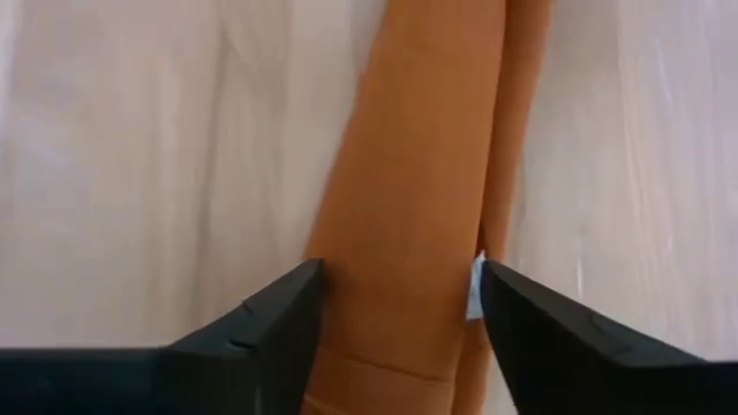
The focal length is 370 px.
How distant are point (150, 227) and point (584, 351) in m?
0.130

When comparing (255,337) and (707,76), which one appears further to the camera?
(707,76)

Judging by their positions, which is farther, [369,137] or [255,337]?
[369,137]

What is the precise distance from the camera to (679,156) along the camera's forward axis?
0.158 m

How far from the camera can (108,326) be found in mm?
122

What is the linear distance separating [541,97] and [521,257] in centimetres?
6.6

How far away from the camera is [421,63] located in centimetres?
13.5

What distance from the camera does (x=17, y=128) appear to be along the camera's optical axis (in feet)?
0.414

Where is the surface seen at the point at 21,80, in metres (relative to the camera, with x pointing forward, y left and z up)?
(0.128, 0.120, 0.044)

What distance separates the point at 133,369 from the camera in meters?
0.035

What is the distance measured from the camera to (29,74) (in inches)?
5.07

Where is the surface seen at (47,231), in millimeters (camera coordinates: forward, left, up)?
(123, 107, -8)

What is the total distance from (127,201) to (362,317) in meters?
0.090

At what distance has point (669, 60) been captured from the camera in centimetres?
16.4

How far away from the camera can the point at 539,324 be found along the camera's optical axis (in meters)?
0.076

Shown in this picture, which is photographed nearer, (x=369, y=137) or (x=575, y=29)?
(x=369, y=137)
